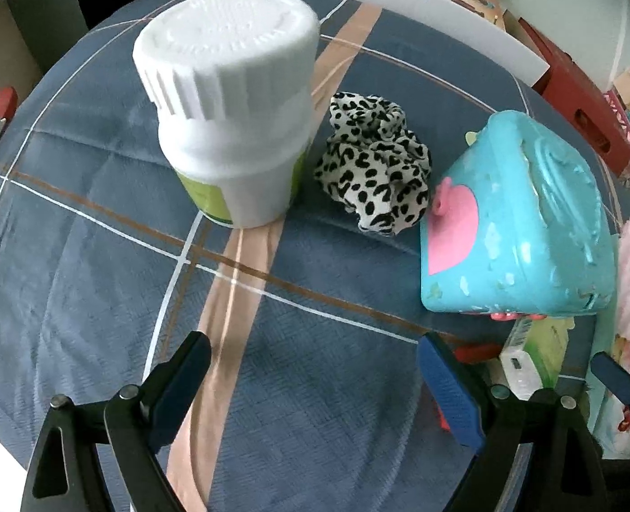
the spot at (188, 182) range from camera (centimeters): 9.0
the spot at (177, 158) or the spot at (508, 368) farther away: spot at (508, 368)
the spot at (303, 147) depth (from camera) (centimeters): 9.0
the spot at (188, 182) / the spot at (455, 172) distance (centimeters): 11.1
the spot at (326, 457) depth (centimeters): 10.8
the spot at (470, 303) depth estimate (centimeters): 9.9
